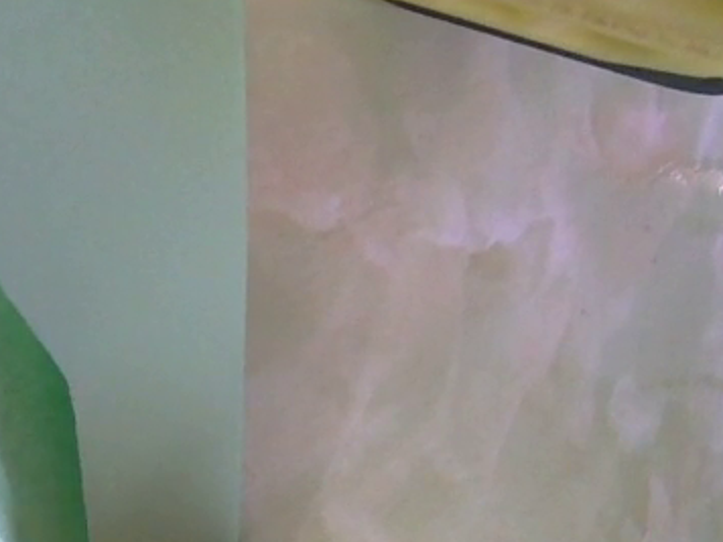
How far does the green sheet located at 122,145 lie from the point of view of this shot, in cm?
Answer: 7
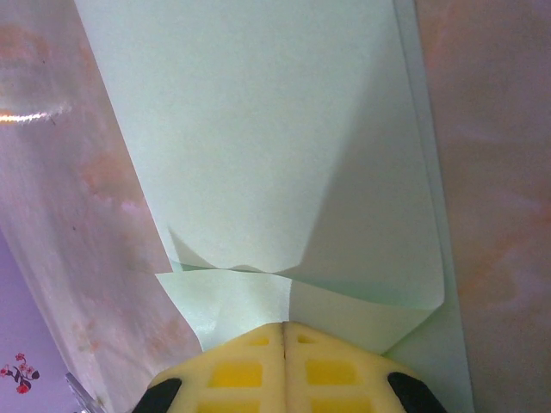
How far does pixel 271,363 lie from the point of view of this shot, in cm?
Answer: 7
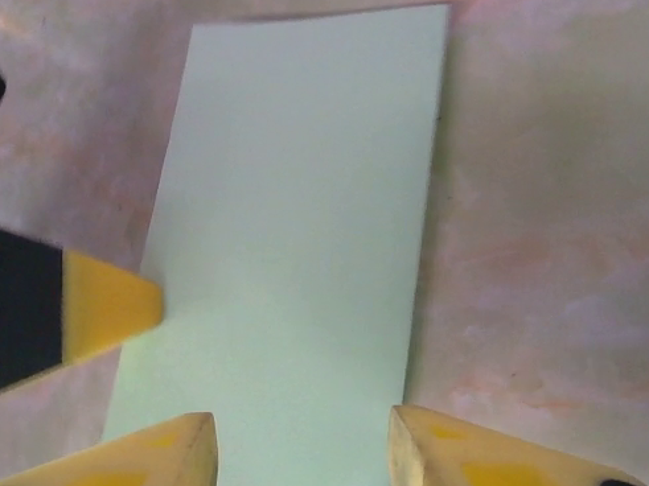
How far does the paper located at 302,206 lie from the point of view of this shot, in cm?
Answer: 20
